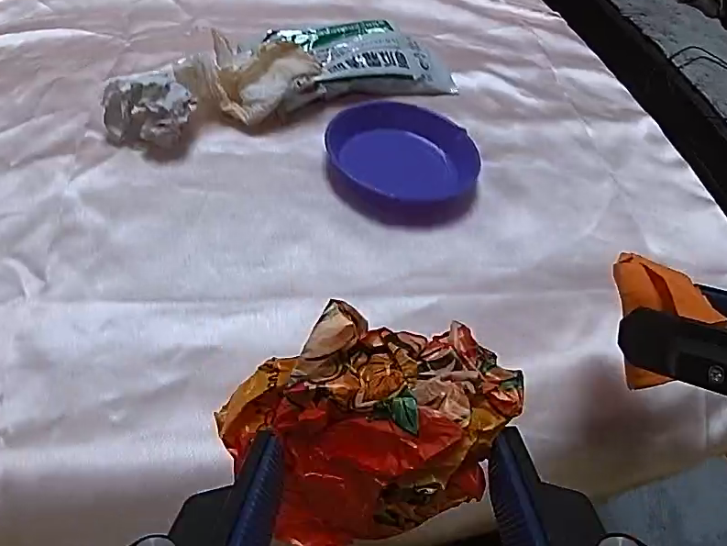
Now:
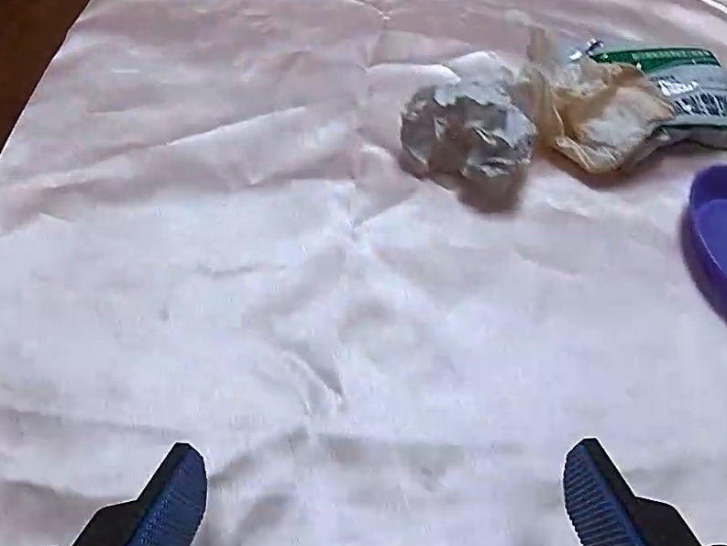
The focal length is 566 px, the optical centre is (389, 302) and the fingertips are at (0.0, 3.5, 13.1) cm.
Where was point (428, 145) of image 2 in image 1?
[121, 122]
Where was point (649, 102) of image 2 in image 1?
[298, 64]
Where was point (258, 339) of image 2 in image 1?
[0, 256]
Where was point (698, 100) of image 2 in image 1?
[358, 58]
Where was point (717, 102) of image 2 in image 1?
[380, 57]
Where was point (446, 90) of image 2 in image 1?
[128, 81]
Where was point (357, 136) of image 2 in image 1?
[84, 128]
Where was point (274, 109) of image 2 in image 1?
[33, 118]
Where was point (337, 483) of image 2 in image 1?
[33, 334]
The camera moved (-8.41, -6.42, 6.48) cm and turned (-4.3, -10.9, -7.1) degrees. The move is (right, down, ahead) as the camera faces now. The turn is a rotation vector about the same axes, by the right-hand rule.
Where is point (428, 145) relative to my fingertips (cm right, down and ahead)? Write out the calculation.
In image 1: (121, 122)
Lens distortion: too large to triangulate
Depth ≈ 18.9 cm
Right of the camera ≈ 1.4 cm
Down from the camera ≈ -5.4 cm
From the fingertips = (right, down, depth) - fingertips = (1.4, -5.4, 18.9) - (0.0, 3.5, 13.1) = (1.4, -8.9, 5.8) cm
Would the fingertips close on that exact spot? no
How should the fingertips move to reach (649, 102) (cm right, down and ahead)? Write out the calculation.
In image 1: (298, 64)
Lens distortion: too large to triangulate
Depth ≈ 20.1 cm
Right of the camera ≈ 10.5 cm
Down from the camera ≈ -8.1 cm
From the fingertips = (right, down, depth) - fingertips = (10.5, -8.1, 20.1) - (0.0, 3.5, 13.1) = (10.5, -11.6, 7.0) cm
Would the fingertips close on that exact spot? no
